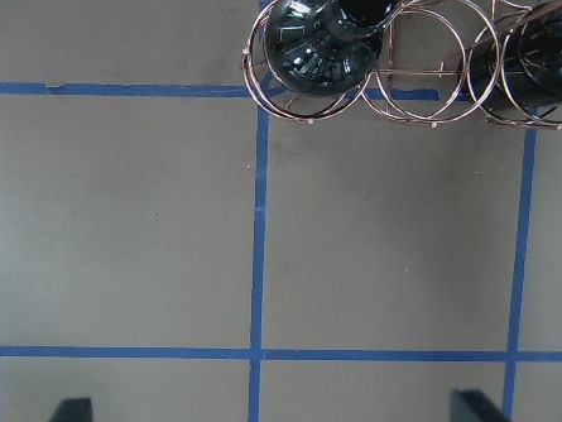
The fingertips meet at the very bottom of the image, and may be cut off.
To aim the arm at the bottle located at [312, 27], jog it 37 mm right and 134 mm up.
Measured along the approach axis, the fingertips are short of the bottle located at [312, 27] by 180 mm.
